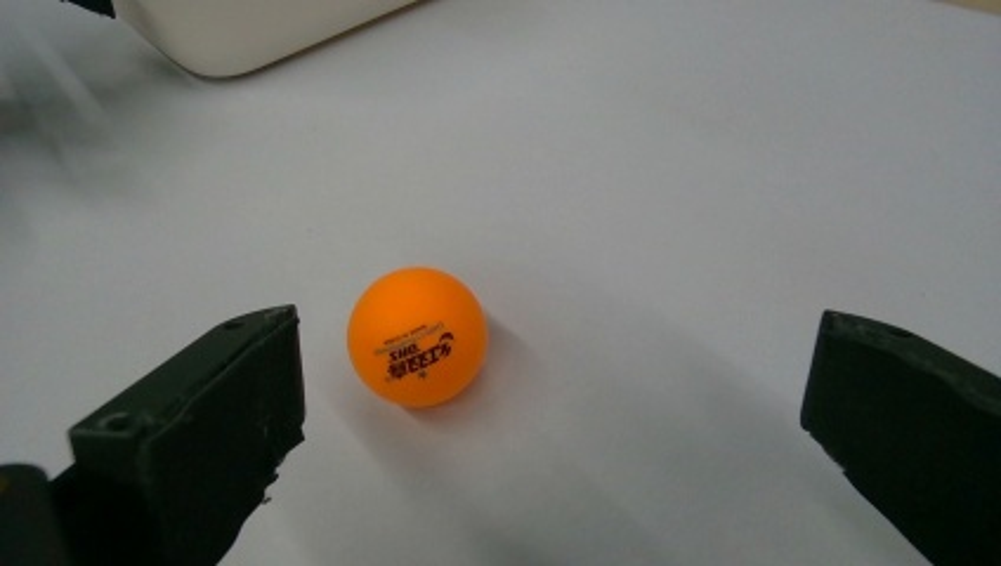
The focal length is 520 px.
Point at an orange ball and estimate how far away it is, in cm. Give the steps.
Pixel: (419, 319)
Opposite edges: (368, 386), (466, 288)
Span in the image = sqrt((466 - 368)^2 + (386 - 288)^2) = 139 px
Actual span: about 3.7 cm
Depth = focal length * actual span / span in the image = 520 * 3.7 / 139 = 13.8 cm
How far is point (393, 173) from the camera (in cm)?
23.0
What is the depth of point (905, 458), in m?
0.072
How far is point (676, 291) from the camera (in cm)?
17.8
